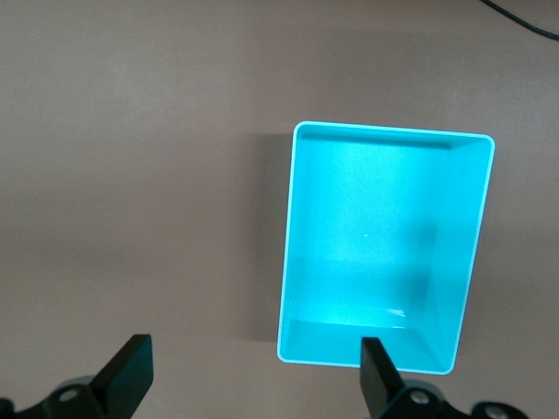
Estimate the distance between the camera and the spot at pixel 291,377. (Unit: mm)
About 596 millimeters
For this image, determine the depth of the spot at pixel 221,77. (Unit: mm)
About 509 millimeters
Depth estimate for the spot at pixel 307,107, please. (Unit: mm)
About 511 millimeters
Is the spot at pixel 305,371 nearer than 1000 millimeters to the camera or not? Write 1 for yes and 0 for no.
1
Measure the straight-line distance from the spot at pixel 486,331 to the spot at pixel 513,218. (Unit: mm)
About 189 millimeters
